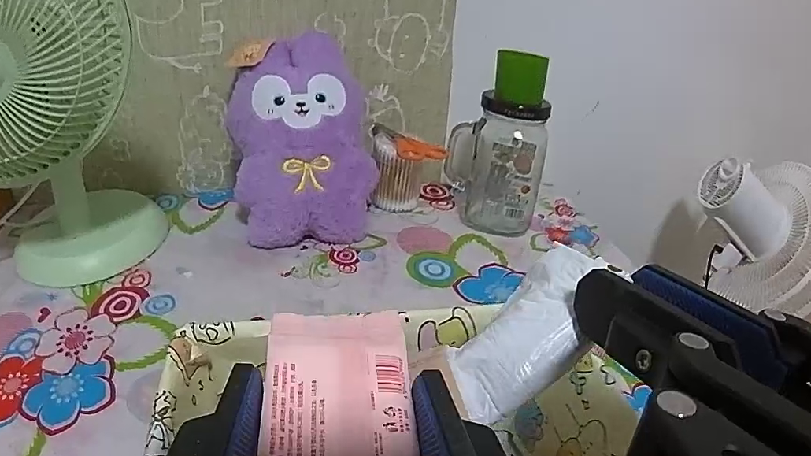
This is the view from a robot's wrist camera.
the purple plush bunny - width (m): 0.119
